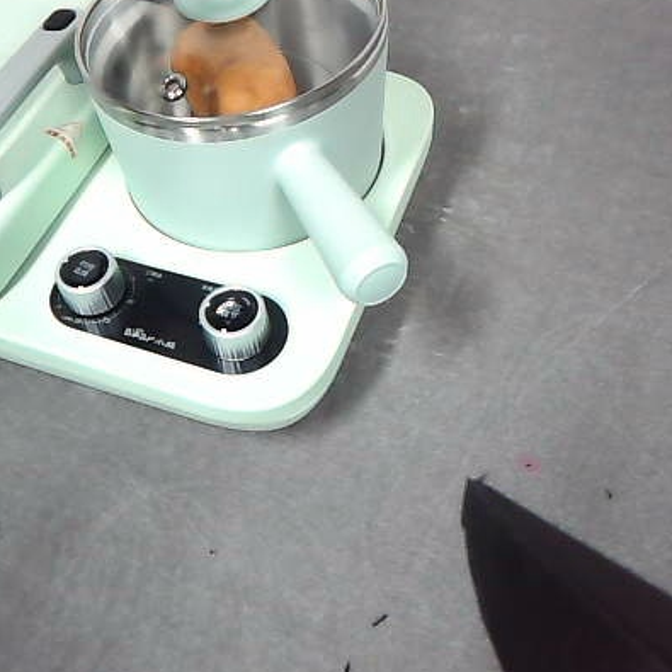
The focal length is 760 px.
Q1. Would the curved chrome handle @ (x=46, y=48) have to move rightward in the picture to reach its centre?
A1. yes

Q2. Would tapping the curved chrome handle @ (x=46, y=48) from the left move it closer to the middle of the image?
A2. yes

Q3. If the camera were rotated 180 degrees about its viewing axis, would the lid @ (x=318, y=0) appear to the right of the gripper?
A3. no

